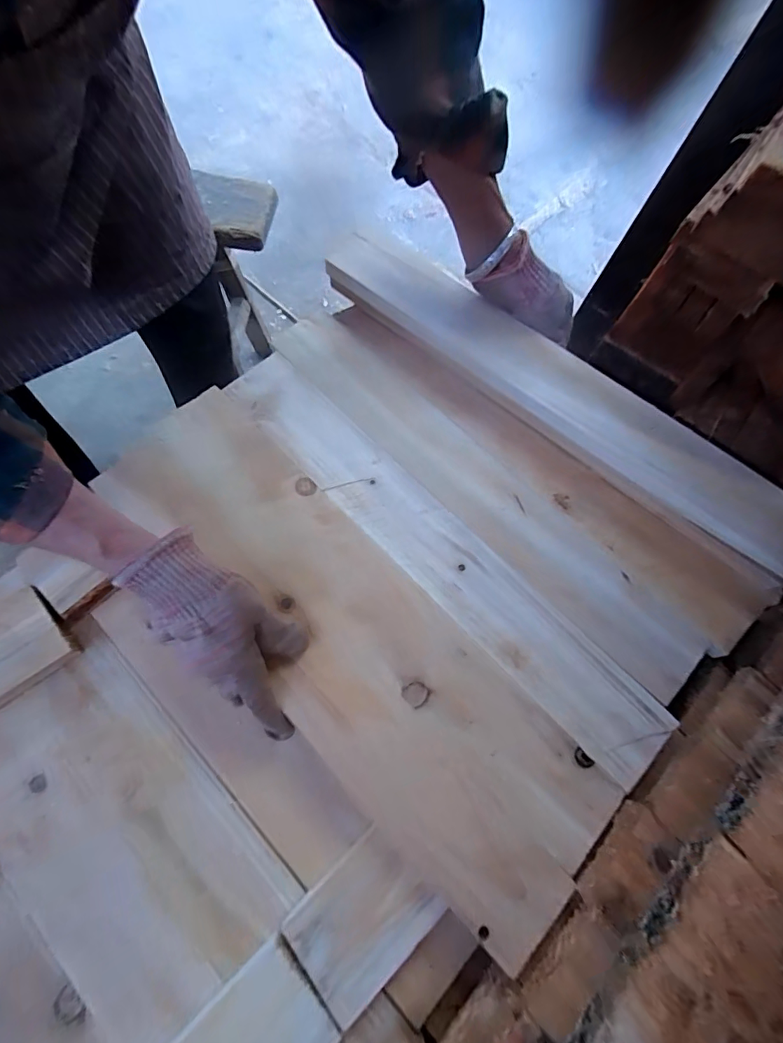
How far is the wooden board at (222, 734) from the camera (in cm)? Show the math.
Endpoints: (119, 594), (335, 864)
Real size ≈ 28.2 cm
Size in pixels = √((335 - 119)² + (864 - 594)²) = 346 px
Focal length ≈ 470 px
Distance from the camera = focal length × real size / size in pixels = 470 × 28.2 / 346 = 38.3 cm
